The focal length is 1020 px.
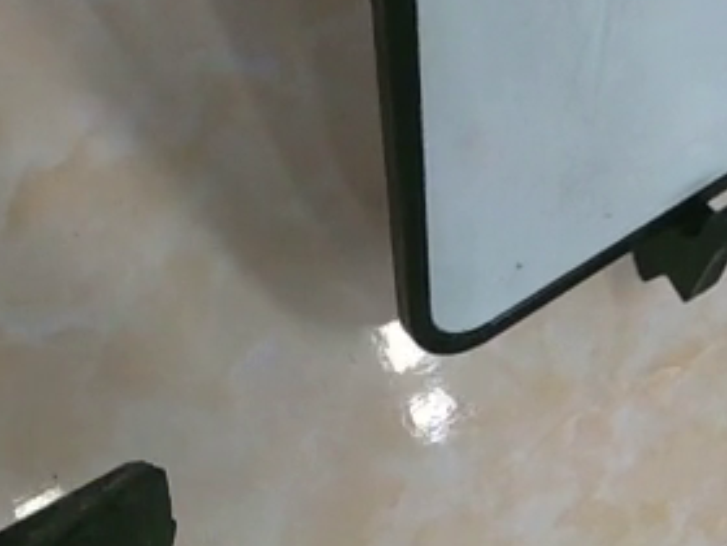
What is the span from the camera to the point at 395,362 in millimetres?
238

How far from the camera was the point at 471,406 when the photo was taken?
248 mm

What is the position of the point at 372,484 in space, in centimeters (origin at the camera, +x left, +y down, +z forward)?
(-0.2, 5.0, 23.8)

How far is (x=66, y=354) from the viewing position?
0.676 feet

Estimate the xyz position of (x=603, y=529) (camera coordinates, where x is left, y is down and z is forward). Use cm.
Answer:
(-6.6, 7.0, 27.0)

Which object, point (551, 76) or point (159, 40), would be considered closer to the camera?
point (551, 76)

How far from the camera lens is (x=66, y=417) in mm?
207

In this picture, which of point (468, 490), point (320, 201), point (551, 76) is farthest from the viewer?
point (468, 490)

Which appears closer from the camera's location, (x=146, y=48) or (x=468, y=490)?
(x=146, y=48)

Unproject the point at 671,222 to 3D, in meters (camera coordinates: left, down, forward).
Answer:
(-0.075, -0.012, 0.242)

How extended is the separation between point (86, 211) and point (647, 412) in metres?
0.157

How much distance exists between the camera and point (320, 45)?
0.224 m

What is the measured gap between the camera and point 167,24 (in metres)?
0.210

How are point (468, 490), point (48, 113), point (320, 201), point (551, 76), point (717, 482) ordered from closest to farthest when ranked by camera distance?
point (551, 76) → point (48, 113) → point (320, 201) → point (468, 490) → point (717, 482)

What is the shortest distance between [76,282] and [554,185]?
9.6 cm

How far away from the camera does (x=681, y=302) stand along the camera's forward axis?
0.903 feet

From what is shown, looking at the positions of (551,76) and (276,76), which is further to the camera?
(276,76)

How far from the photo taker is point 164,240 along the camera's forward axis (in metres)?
0.213

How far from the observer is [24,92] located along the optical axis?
0.200 m

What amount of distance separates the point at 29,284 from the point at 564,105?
0.108 metres

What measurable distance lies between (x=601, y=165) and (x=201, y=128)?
82 mm

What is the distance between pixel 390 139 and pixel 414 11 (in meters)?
0.024
